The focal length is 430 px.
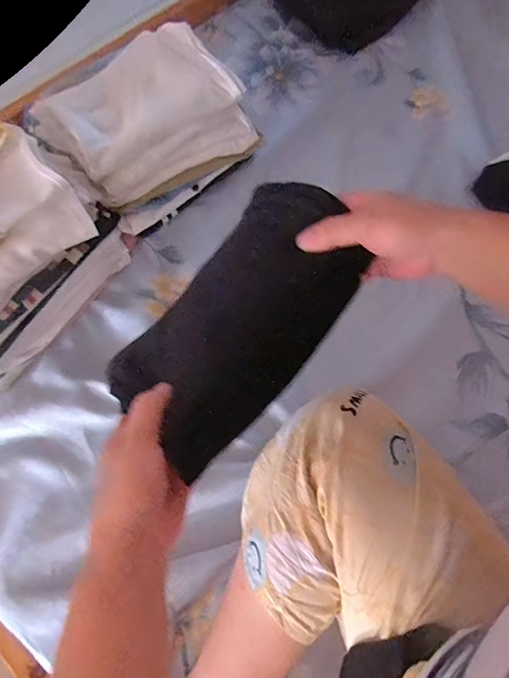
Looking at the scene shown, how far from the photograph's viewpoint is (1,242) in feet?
1.59

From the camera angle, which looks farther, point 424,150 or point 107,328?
point 424,150

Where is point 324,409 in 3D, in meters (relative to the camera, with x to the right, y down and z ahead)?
(0.078, 0.079, 0.478)

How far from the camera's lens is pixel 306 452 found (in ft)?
1.50

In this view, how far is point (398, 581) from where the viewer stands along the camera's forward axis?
0.40 meters

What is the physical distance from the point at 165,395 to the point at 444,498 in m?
0.30

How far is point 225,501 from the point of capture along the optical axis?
55.8cm

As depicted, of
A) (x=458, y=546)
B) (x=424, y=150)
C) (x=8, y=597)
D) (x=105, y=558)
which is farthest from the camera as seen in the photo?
(x=424, y=150)

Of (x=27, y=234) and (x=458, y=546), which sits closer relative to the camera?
(x=458, y=546)

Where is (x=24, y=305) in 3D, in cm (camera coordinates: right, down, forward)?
(-29.0, -4.2, 54.1)

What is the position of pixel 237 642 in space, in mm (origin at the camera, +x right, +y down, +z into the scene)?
(-18, 305, 432)

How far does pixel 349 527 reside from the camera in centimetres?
41.7

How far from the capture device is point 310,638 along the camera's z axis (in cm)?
44.4

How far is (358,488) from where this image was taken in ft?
1.38

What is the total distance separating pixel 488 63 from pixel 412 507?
0.84 m

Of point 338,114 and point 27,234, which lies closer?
point 27,234

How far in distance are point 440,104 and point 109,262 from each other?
0.66m

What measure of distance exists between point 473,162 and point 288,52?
0.41m

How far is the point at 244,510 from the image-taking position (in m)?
0.52

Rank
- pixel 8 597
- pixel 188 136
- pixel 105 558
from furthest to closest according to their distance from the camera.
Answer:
pixel 188 136 > pixel 8 597 > pixel 105 558

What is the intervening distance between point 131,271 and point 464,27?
803 millimetres

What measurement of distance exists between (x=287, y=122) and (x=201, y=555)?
0.71m

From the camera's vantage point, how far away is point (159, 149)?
0.57 metres
